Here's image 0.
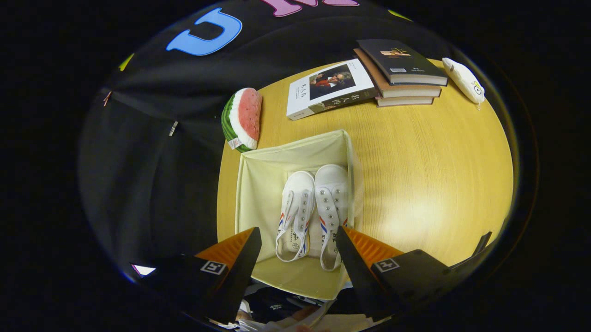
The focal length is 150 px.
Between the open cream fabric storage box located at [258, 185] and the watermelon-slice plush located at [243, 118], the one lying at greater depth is the watermelon-slice plush.
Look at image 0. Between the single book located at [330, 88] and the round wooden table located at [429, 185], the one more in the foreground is the round wooden table.
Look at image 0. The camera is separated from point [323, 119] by 15.9 in.
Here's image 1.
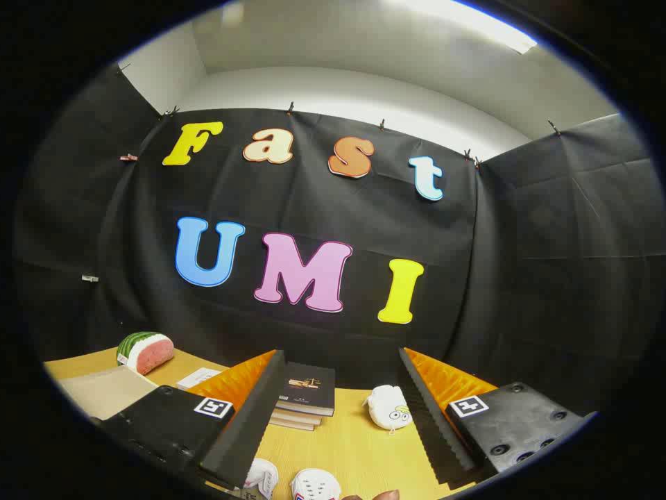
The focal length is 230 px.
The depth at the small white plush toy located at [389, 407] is 18.0 in.
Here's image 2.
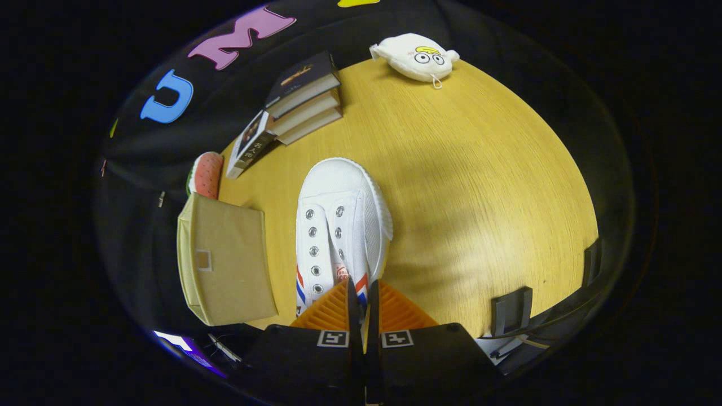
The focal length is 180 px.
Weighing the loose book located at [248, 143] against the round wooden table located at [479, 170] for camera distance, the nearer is the round wooden table.
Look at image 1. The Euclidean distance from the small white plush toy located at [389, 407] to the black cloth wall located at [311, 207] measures 34.9 in.
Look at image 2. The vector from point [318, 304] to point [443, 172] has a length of 9.3 in.
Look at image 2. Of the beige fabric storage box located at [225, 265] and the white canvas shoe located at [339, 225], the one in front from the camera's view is the white canvas shoe.
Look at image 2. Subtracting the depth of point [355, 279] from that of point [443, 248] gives 3.4 in.
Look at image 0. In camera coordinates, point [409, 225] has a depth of 9.5 in.
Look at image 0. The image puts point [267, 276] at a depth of 8.4 in.
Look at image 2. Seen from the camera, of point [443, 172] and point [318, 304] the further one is point [443, 172].
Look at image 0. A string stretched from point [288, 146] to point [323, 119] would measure 9.2 in.
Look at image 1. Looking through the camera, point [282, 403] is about 16.7 in away.
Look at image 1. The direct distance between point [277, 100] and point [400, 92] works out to 35.9 in.
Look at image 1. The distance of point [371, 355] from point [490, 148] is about 70.5 in.
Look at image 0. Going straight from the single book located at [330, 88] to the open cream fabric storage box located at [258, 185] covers 13.1 in.
